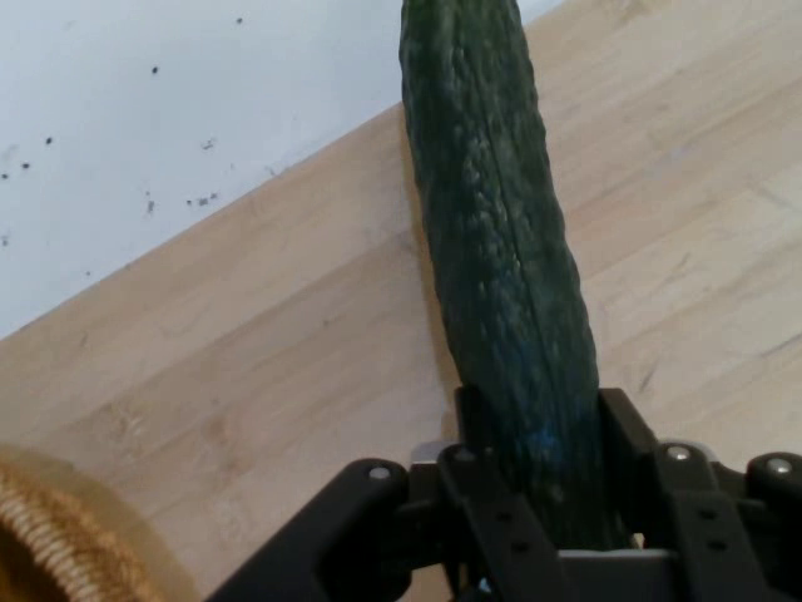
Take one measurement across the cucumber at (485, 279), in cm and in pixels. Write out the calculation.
Real size ≈ 3.3 cm
Edge pixels: (437, 290), (574, 260)
Size in the image = √((574 - 437)² + (290 - 260)²) = 140 px
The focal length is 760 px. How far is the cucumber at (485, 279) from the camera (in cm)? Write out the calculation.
Depth = focal length · real size / size in the image = 760 · 3.3 / 140 = 17.9 cm
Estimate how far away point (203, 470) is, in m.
0.273
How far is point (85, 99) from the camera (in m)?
0.334
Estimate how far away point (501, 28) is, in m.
0.185
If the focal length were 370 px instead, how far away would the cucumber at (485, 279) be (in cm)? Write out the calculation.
Depth = focal length · real size / size in the image = 370 · 3.3 / 140 = 8.7 cm
